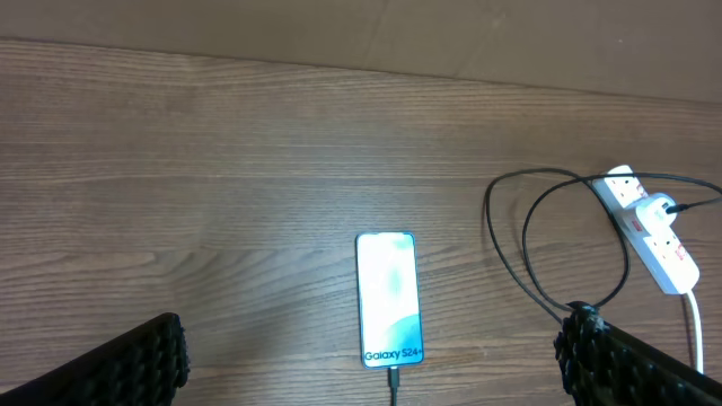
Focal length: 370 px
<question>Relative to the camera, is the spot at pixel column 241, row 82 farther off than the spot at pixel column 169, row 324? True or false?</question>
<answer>True</answer>
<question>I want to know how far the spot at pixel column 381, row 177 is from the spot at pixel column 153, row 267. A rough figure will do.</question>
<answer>29 cm</answer>
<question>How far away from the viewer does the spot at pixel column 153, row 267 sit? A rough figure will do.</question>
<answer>40 cm</answer>
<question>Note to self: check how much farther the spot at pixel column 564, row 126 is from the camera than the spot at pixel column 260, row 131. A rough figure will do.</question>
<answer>12 cm</answer>
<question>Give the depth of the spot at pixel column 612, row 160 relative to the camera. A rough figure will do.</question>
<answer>59 cm</answer>
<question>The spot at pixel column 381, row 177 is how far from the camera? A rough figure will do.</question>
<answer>49 cm</answer>
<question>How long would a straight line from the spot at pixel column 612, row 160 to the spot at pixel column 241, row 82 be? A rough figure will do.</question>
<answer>58 cm</answer>
